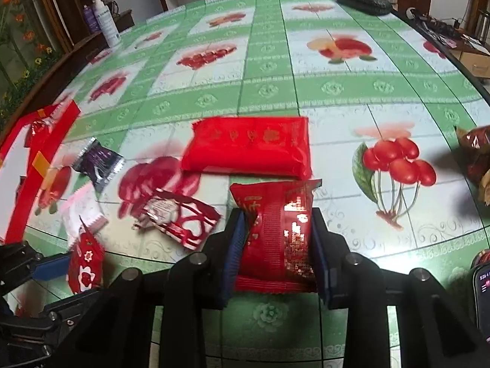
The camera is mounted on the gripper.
- Could you check which is nearer to the camera, the shiny red snack packet at column 274, row 250 or the black case at column 364, row 0?
= shiny red snack packet
- I need to know which is nearer the camera, the red-and-white heart wrapper at column 173, row 216 or the white bottle at column 106, row 23.
= red-and-white heart wrapper
- Please, the length of the large red pack at column 250, row 143? I need it in cm. Just the number.
= 9.8
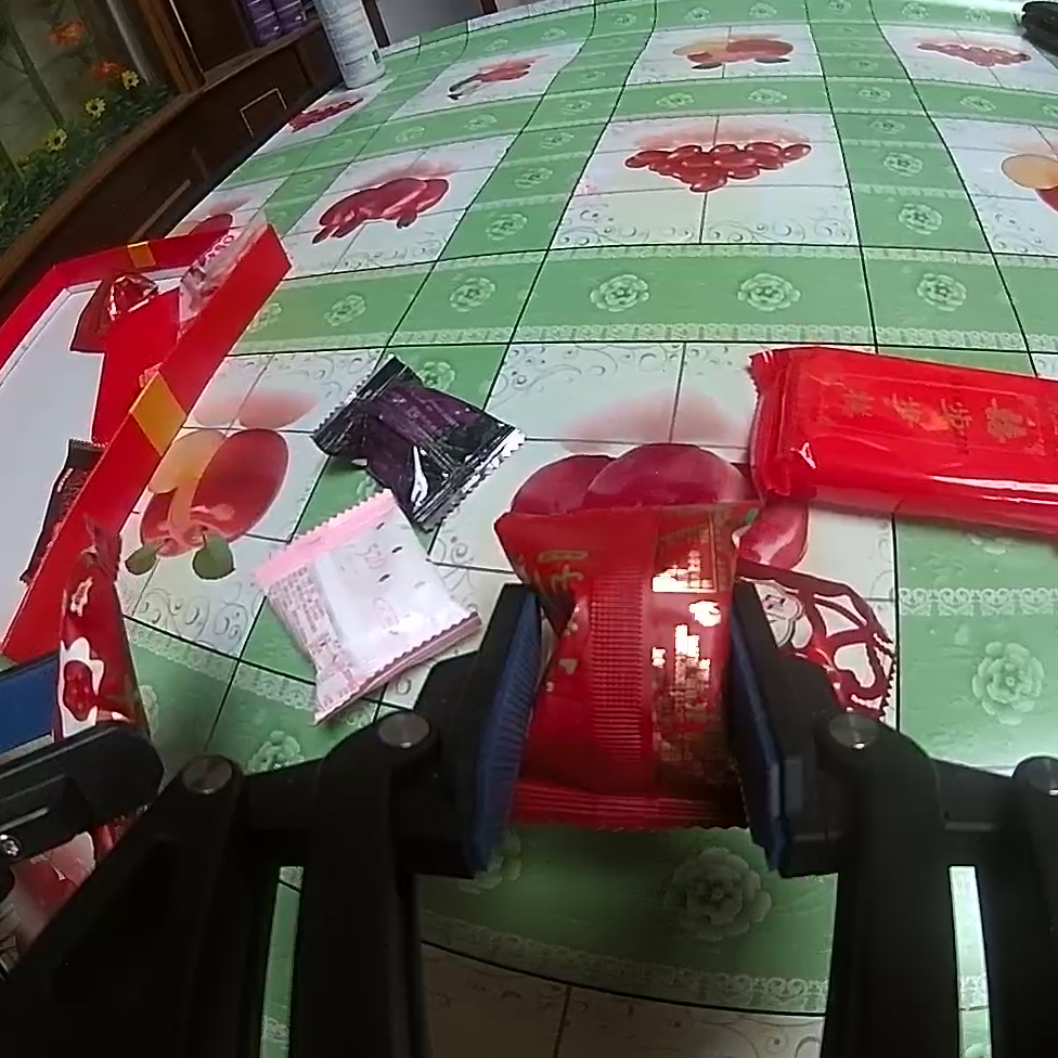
- Could you check which is nearer to the camera, the large flat red pack at column 914, row 435 or the shiny red snack packet at column 643, row 661?
= shiny red snack packet
- I need to know which is nearer the camera, the spray bottle at column 344, row 10 or the purple packet at column 416, row 439.
= purple packet
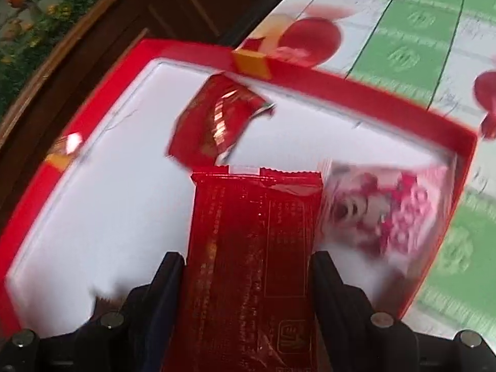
- Could you check which is nearer to the camera, the pink packet at column 383, row 210 or the red-rimmed tray at column 393, row 105?
= pink packet
- I need to know which is nearer the camera, the red snack packet at column 245, row 297 or the crumpled red wrapper at column 217, row 123.
= red snack packet
